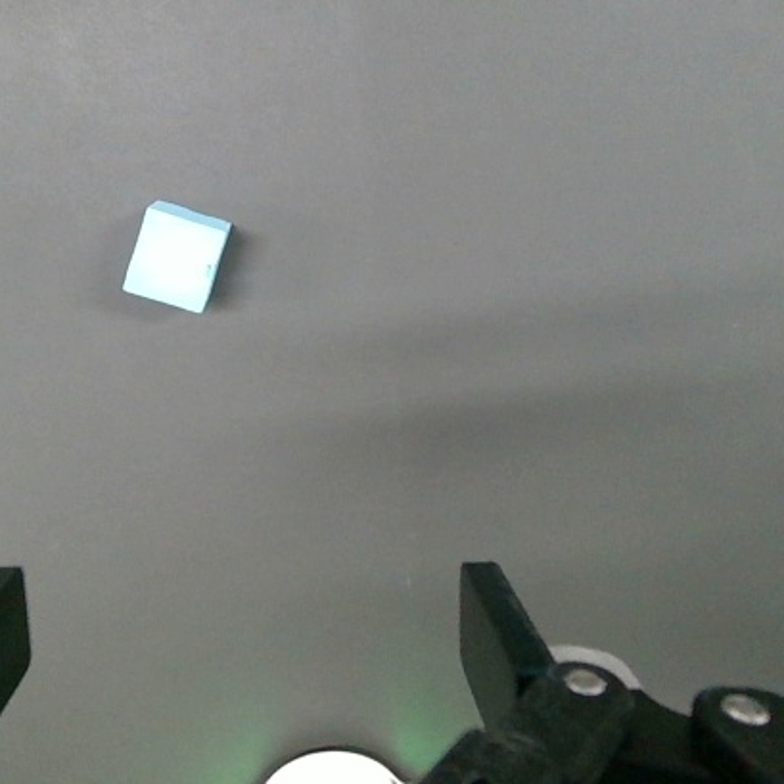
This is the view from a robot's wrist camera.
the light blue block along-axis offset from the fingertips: 15 inches.
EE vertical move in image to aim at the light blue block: Up.
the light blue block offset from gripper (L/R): Left 3 inches.
